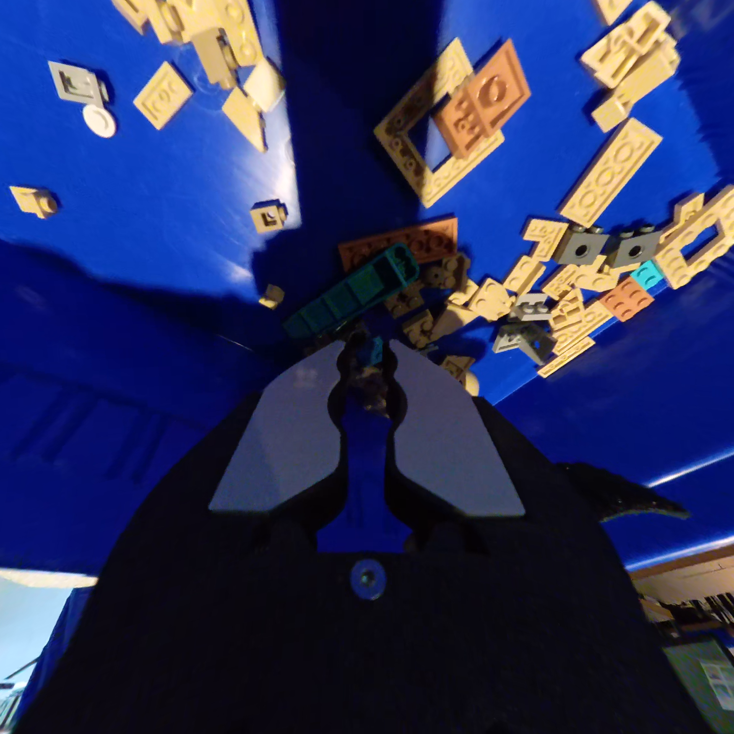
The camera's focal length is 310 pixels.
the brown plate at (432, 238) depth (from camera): 0.12 m
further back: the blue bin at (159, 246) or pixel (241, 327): Pixel (241, 327)
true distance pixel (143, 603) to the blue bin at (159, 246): 0.12 m
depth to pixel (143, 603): 0.05 m
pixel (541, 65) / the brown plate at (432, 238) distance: 0.06 m
